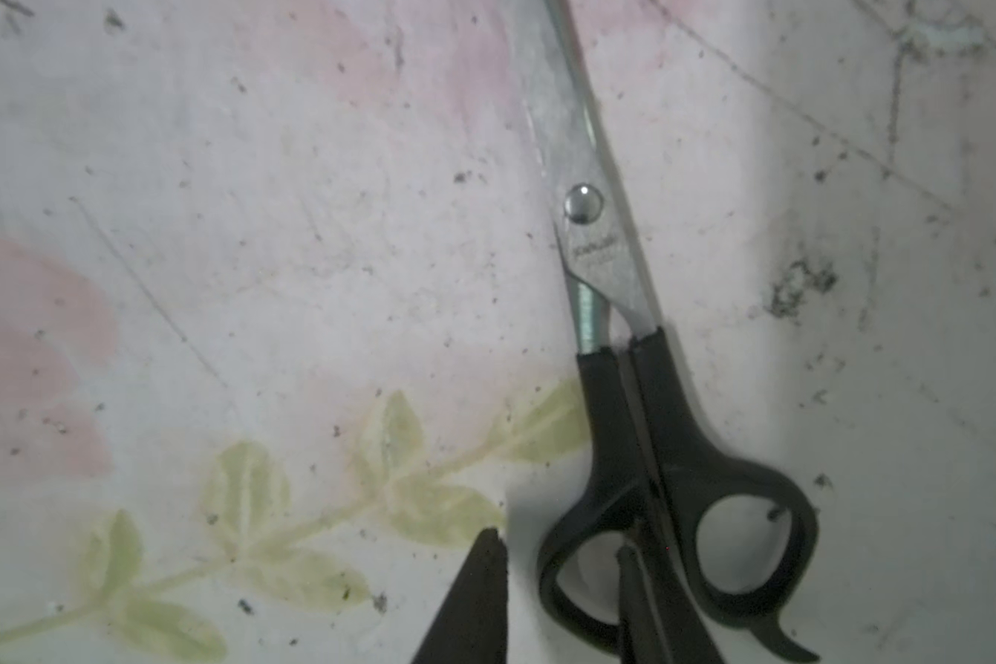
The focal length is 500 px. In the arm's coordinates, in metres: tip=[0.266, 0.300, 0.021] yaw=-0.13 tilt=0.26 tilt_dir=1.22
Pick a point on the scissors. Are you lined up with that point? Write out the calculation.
Scissors: pixel (662, 474)
Going straight down, the gripper lands at: (560, 537)
Gap right in the image ~ 0.020 m
Gap up in the image ~ 0.013 m
Image right, in the arm's axes = (cos(yaw), sin(yaw)) = (cos(-0.13), sin(-0.13)) = (0.992, -0.130)
Image up, in the arm's axes = (-sin(yaw), cos(yaw)) = (0.130, 0.992)
Move = gap right * image right + gap up * image up = 0.020 * (0.992, -0.130) + 0.013 * (0.130, 0.992) = (0.022, 0.010) m
Goal = tip + move = (0.266, 0.300) + (0.022, 0.010) = (0.288, 0.310) m
Distance to move = sqrt(0.022**2 + 0.010**2) = 0.024 m
Lined up (within 0.02 m)? 0.024 >= 0.02, so no
